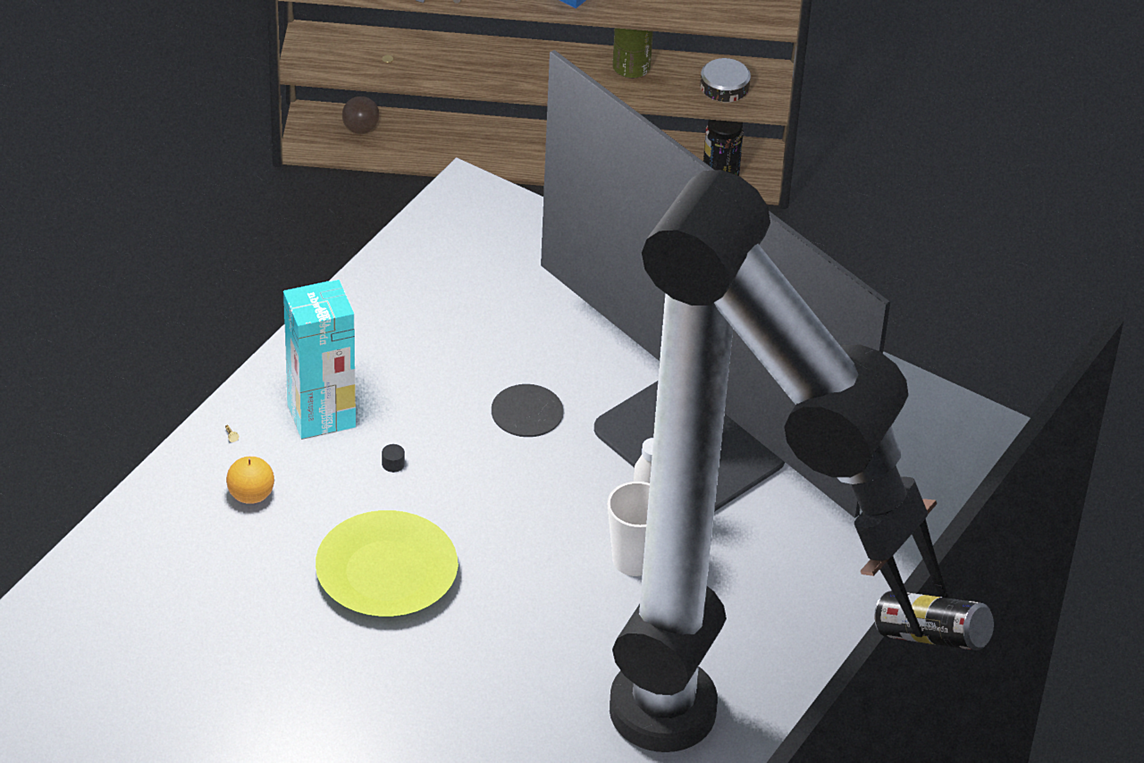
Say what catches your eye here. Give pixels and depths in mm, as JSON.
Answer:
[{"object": "cap", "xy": [392, 457], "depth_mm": 4286}, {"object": "box", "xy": [320, 358], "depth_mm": 4242}]

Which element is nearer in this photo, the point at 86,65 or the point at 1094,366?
the point at 1094,366

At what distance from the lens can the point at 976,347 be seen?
5533mm

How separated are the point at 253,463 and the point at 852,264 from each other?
1.722 meters

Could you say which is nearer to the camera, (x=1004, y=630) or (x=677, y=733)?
(x=677, y=733)

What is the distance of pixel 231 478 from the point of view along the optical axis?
4221 millimetres

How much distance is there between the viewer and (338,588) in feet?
13.572

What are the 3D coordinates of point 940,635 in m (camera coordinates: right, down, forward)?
(0.409, 0.282, 3.659)

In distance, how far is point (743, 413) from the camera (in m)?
4.209

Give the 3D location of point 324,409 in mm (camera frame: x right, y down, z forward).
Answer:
(-323, 37, 4310)

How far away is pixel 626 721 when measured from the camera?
3.976 meters

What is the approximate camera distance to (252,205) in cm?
571.5

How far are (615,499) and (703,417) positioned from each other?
558 mm

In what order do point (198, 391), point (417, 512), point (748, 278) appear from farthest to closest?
1. point (198, 391)
2. point (417, 512)
3. point (748, 278)

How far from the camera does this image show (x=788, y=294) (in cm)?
348.7

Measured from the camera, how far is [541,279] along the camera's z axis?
4.571 m

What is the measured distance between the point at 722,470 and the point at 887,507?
2.408 feet

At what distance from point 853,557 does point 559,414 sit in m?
0.448
